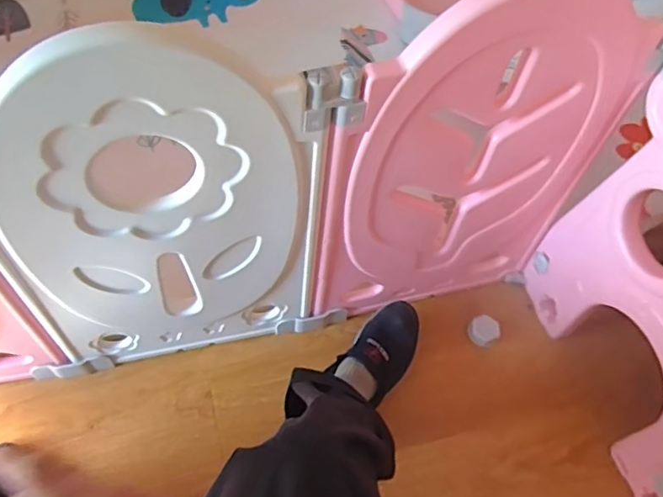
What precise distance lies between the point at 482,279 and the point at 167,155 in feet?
2.134

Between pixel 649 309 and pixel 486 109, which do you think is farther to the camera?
pixel 649 309

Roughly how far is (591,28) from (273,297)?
1.754 ft

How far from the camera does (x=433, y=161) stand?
69.6cm

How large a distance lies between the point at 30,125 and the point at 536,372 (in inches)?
32.77

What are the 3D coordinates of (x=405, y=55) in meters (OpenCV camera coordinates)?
(0.072, -0.191, 0.553)

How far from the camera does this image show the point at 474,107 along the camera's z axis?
637 millimetres

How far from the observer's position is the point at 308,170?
63.4cm

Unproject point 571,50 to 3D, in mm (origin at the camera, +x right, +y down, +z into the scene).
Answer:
(250, -208, 605)

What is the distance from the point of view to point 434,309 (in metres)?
0.990

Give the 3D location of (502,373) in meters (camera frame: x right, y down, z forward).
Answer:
(0.280, 0.207, 0.947)

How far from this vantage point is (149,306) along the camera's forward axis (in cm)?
77.4

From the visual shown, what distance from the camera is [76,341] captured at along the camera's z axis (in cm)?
79.0

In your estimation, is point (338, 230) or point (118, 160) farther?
point (338, 230)

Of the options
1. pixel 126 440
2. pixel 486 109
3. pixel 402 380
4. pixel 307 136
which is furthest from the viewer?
pixel 402 380

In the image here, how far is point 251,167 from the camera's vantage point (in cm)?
60.3

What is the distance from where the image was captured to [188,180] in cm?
60.7

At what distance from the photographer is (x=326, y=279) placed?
85.7 centimetres

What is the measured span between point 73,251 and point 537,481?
73.9 cm

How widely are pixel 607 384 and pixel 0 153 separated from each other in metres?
0.938

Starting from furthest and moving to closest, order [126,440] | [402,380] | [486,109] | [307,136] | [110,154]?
[402,380] > [126,440] > [486,109] > [307,136] > [110,154]

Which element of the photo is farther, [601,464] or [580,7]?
[601,464]

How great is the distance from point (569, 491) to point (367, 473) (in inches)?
20.17
